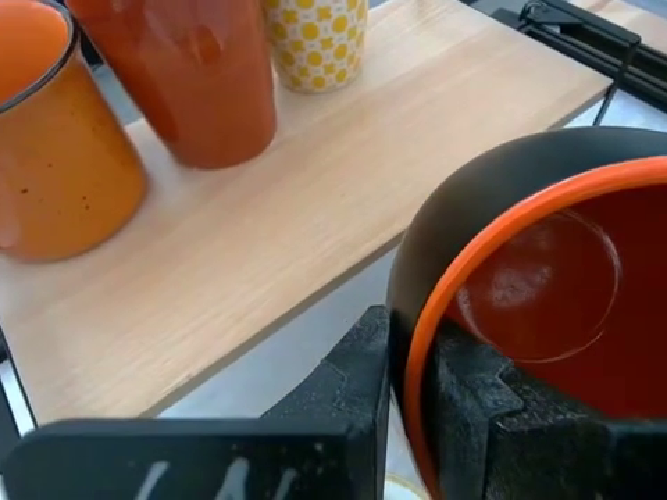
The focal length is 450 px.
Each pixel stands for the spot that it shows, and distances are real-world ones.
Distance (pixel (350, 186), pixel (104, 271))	6in
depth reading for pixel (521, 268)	5in
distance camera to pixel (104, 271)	10in
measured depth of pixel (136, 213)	11in
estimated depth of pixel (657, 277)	5in
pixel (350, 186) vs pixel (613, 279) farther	pixel (350, 186)
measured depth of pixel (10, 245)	10in
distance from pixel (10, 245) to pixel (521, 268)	10in
